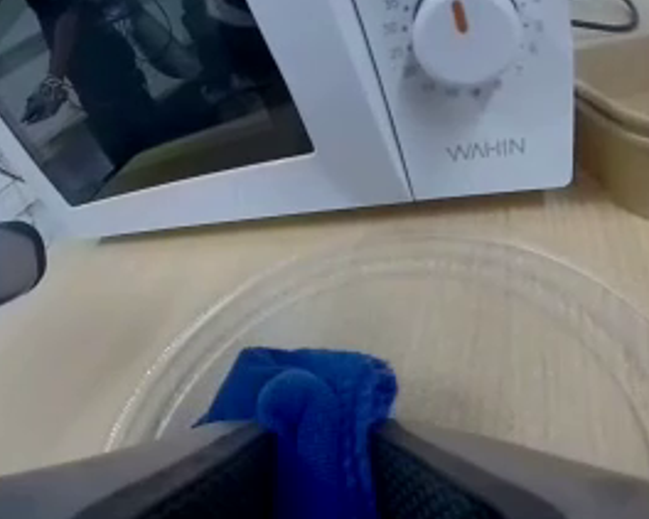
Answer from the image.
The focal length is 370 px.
Work out which of the cloth at pixel (306, 424) and the surface at (232, 38) is closer to the camera. Reply in plain English.
The cloth at pixel (306, 424) is nearer the lens.
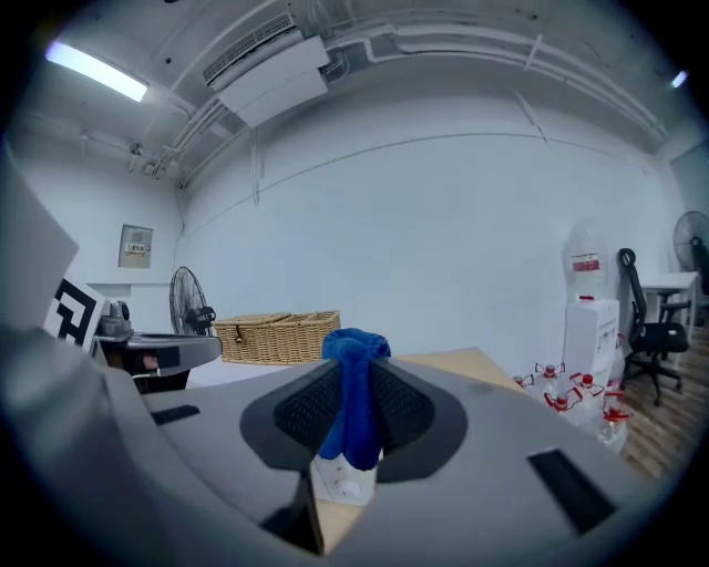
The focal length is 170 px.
Work out which of the surface at (306, 282) and the blue cloth at pixel (355, 388) is closer to the camera. Reply in plain English.
The blue cloth at pixel (355, 388) is nearer the lens.
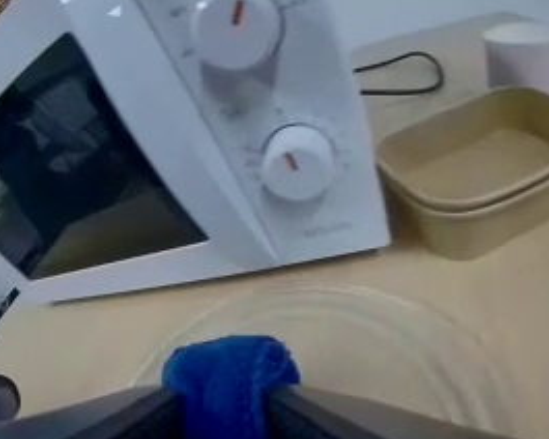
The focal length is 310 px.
Work out which of the surface at (423, 123) and the surface at (423, 114) is closer to the camera. Reply in plain English.
The surface at (423, 123) is nearer the lens.
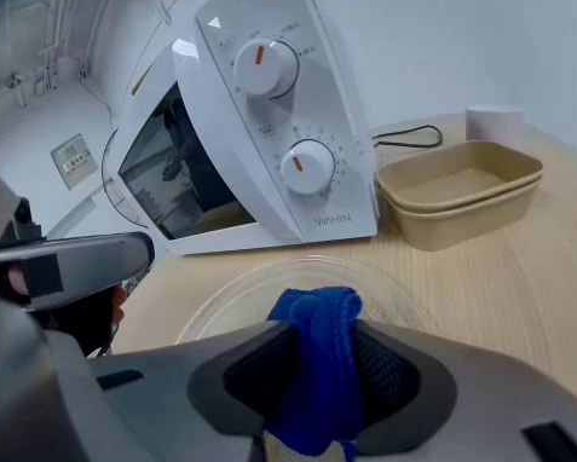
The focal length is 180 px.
Work out which of the blue cloth at pixel (317, 319) and the surface at (423, 273) is closer to the camera. Reply in plain English.
The blue cloth at pixel (317, 319) is nearer the lens.
